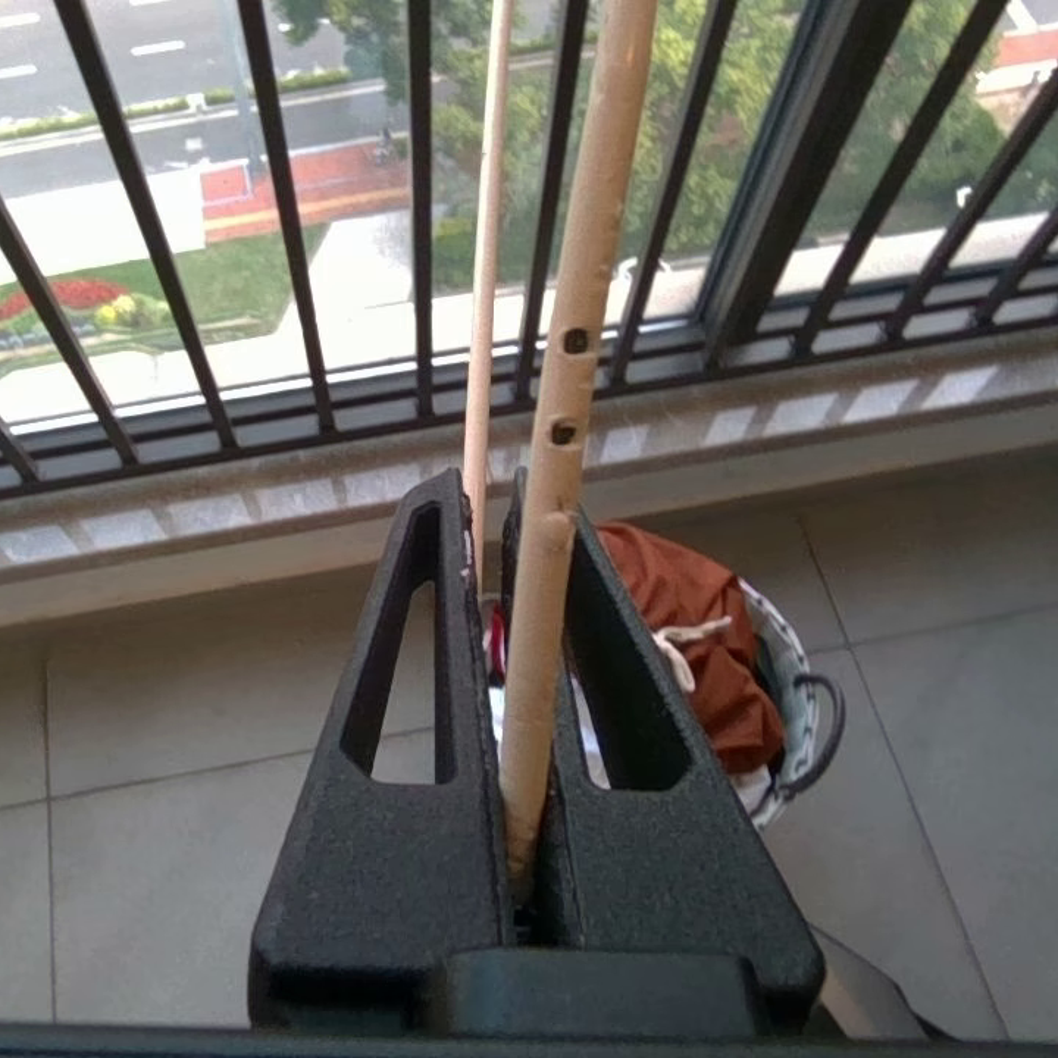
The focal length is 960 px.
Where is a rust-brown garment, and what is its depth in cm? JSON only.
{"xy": [684, 589], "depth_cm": 101.6}
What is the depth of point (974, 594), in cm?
144.4
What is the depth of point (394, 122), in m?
0.84
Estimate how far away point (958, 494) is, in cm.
150.2
